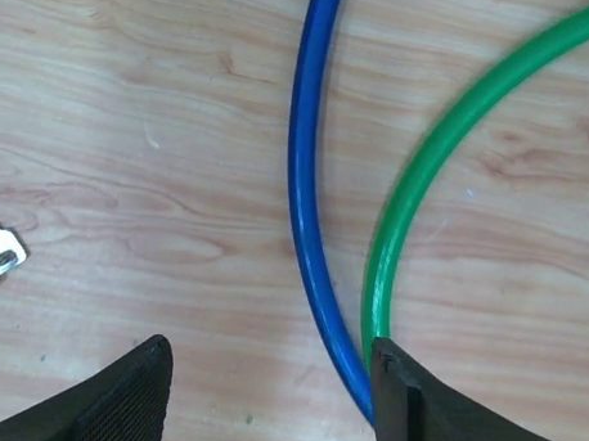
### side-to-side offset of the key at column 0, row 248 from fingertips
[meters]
0.127 meters to the left.

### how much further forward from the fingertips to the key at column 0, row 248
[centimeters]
~8.9 centimeters.

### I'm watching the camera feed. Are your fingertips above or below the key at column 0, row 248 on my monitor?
Below.

